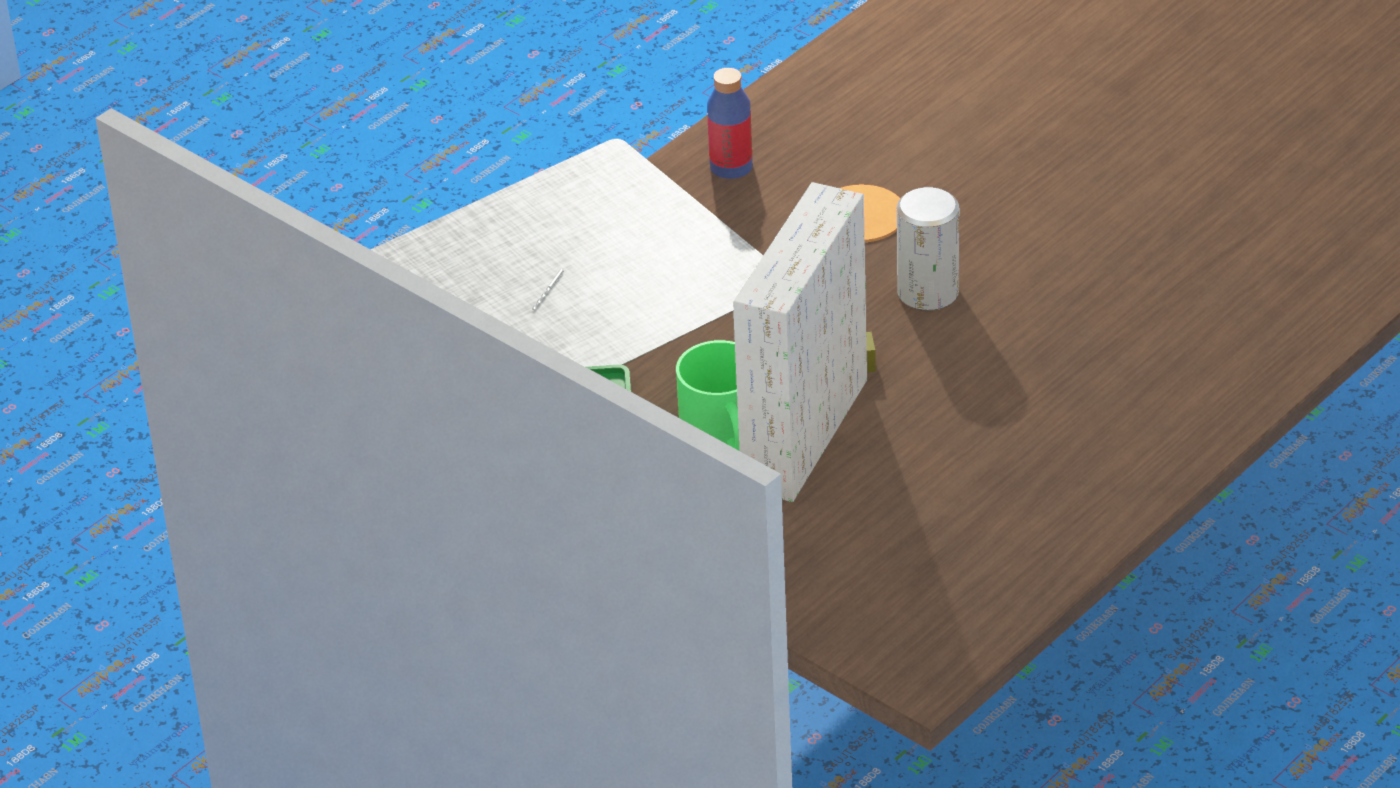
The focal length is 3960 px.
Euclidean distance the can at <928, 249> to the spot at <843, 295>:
0.20 metres
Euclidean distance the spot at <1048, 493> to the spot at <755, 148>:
0.66 metres
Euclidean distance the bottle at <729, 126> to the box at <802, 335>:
0.53 metres
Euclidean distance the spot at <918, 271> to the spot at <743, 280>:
0.20 metres
